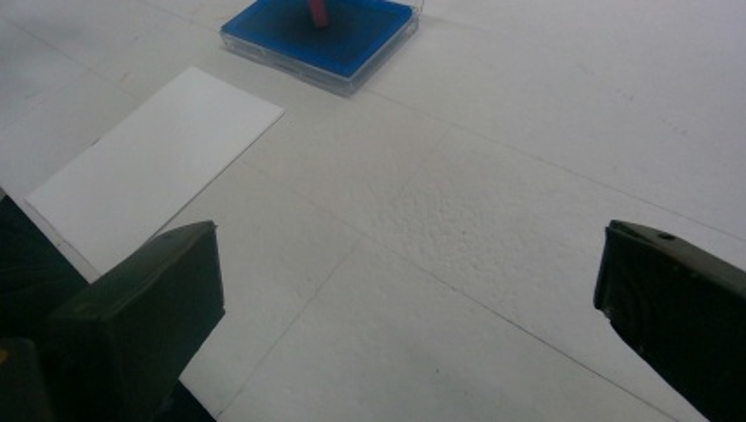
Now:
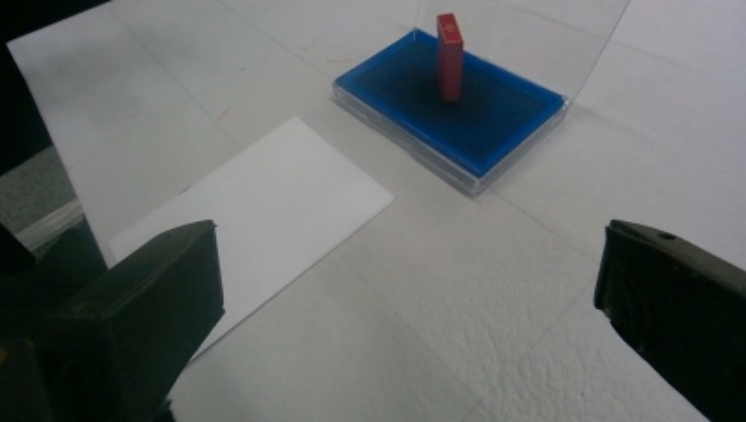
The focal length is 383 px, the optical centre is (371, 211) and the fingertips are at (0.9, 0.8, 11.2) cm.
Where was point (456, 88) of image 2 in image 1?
[324, 16]
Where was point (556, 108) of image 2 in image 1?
[407, 16]
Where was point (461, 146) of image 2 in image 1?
[333, 58]
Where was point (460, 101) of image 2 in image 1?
[329, 25]
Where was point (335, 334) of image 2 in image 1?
[245, 217]
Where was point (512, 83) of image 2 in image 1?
[369, 3]
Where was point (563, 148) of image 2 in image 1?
[420, 48]
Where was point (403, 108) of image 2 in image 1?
[282, 38]
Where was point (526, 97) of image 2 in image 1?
[382, 12]
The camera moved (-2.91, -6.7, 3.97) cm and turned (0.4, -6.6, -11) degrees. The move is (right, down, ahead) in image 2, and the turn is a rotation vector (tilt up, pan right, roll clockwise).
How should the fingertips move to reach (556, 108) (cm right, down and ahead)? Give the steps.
Match in image 1: (407, 16)
Lens distortion: small
Without the rotation = (407, 16) rotated by (-0.4, 6.6, 11) degrees = (489, 30)
Shift in y = 30 - 108 = -78 px
Pixels from centre = 30 - 211 = -181 px
Depth = (focal length * move down - pixels from centre * move ahead) / shift = (383 * (-6.7) - (-181) * 3.97) / (-78) = (-2566.1 - (-718.57)) / (-78) = -1847.53 / (-78) = 23.7 cm
Right of the camera ≈ 11.6 cm
Down from the camera ≈ -6.5 cm
From the fingertips = (right, down, depth) - fingertips = (11.6, -6.5, 23.7) - (0.9, 0.8, 11.2) = (10.7, -7.3, 12.5) cm
Would the fingertips close on that exact spot? no
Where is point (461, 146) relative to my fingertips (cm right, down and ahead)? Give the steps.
Match in image 1: (333, 58)
Lens distortion: small
Without the rotation = (333, 58) rotated by (-0.4, 6.6, 11) degrees = (407, 61)
Shift in y = 61 - 146 = -85 px
Pixels from centre = 61 - 211 = -150 px
Depth = (focal length * move down - pixels from centre * move ahead) / shift = (383 * (-6.7) - (-150) * 3.97) / (-85) = (-2566.1 - (-595.5)) / (-85) = -1970.6 / (-85) = 23.2 cm
Right of the camera = (x - centre x) * depth / focal length = (461 - 371) * 23.2 / 383 = 5.5 cm
Down from the camera = (y - centre y) * depth / focal length = (146 - 211) * 23.2 / 383 = -3.9 cm
From the fingertips = (right, down, depth) - fingertips = (5.5, -3.9, 23.2) - (0.9, 0.8, 11.2) = (4.6, -4.7, 12.0) cm
Would the fingertips close on that exact spot? no
